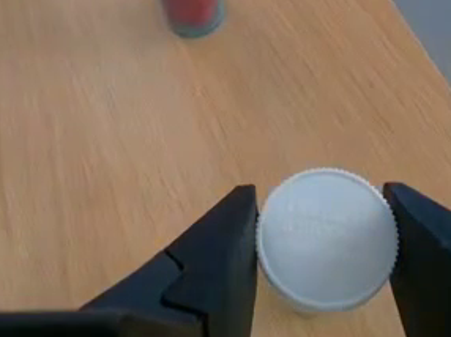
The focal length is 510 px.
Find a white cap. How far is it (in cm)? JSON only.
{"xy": [325, 224], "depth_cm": 9.3}
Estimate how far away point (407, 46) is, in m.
0.18
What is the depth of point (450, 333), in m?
0.07
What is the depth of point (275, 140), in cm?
16.4
